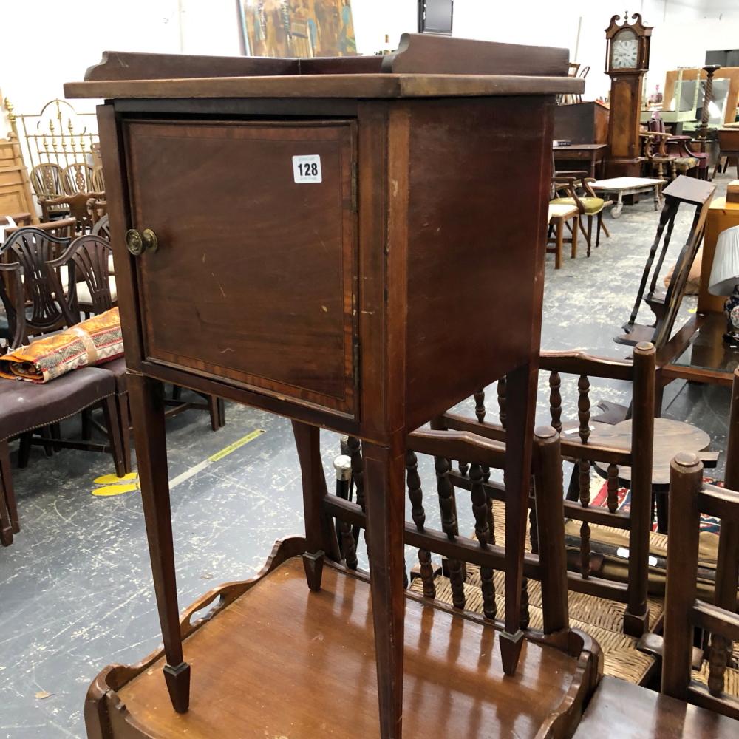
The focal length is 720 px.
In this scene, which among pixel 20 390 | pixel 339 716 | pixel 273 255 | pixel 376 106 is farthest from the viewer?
pixel 20 390

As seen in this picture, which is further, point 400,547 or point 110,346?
point 110,346

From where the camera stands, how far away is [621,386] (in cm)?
360

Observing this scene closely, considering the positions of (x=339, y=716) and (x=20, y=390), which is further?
(x=20, y=390)

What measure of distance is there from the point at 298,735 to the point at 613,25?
8.55 meters

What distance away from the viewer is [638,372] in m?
1.28

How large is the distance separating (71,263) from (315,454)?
2.16 meters

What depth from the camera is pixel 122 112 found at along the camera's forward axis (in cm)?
86

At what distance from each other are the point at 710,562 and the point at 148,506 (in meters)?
1.22

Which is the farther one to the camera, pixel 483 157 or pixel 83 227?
pixel 83 227

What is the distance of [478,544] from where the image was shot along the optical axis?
112 cm

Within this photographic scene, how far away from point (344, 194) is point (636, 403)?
81cm

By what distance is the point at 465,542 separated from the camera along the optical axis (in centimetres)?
114

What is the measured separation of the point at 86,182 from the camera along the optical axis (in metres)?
6.12

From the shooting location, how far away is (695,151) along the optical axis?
33.4 feet

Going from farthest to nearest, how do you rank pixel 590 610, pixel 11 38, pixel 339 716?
pixel 11 38, pixel 590 610, pixel 339 716

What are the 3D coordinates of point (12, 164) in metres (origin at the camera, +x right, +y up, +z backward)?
(-3.05, 1.75, -6.12)

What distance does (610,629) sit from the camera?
56.7 inches

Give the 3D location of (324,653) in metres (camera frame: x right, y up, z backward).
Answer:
(-0.07, -0.46, -1.17)

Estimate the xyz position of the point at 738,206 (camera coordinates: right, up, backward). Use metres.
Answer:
(1.69, 0.74, -3.28)

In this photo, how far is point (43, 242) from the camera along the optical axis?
3.04 m

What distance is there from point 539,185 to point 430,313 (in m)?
0.28

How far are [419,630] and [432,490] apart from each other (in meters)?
1.45
